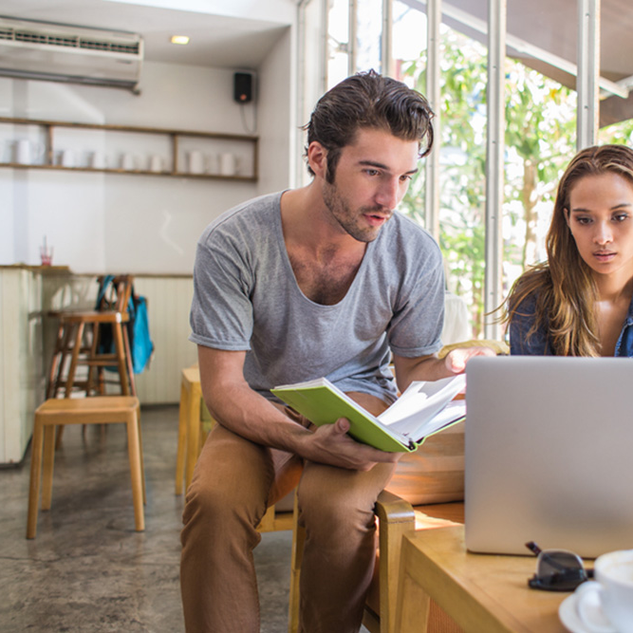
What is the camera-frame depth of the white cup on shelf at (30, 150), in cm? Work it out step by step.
Edge pixels: (13, 151), (44, 151)
Physical size across the view ≈ 23.6 cm
Size in pixels = 44 − 13 = 31 px
Focal length ≈ 680 px
Depth = focal length × physical size ÷ size in pixels = 680 × 23.6 ÷ 31 = 517.7 cm
